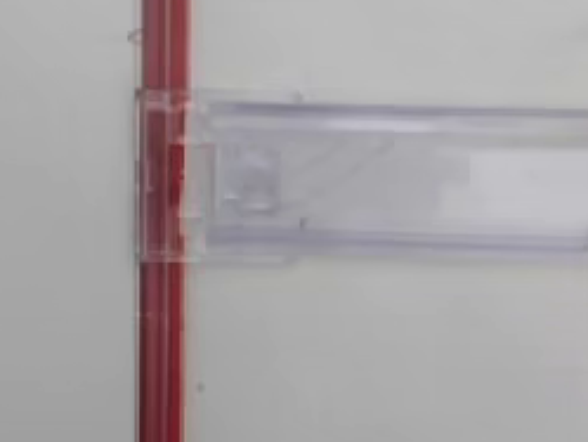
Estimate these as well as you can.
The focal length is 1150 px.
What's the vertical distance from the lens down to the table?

About 26.4 cm

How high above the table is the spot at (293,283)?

About 0.0 cm

